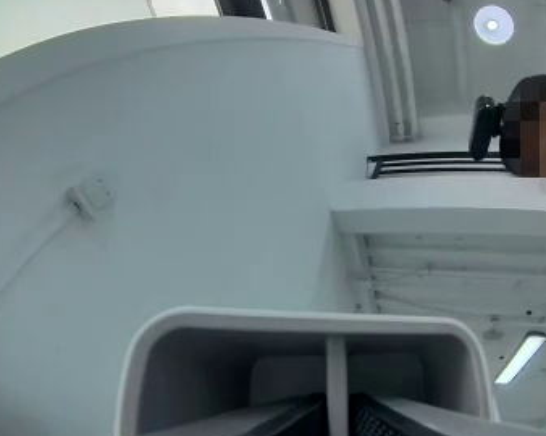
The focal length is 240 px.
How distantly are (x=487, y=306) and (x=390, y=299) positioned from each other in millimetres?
935

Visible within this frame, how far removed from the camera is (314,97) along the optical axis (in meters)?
1.487

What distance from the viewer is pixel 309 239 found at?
1.350 metres

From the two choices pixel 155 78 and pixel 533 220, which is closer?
pixel 155 78

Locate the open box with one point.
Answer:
(181,347)

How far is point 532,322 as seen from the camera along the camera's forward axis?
133.9 centimetres

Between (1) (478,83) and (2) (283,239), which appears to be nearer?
(2) (283,239)

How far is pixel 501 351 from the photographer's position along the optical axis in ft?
5.357

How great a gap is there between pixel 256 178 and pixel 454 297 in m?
1.979

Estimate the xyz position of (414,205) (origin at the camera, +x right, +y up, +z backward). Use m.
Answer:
(0.824, 0.100, -1.309)

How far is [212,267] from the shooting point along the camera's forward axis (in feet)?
2.661

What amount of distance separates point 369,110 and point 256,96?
6.711ft

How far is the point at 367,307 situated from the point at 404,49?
3.024m

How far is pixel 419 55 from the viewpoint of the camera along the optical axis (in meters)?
2.545

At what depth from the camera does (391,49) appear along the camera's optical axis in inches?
101.59

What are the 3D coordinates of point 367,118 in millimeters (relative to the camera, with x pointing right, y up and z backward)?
(972, 1120, -2528)

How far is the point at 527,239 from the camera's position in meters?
1.168

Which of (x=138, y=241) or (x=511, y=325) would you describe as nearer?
(x=138, y=241)
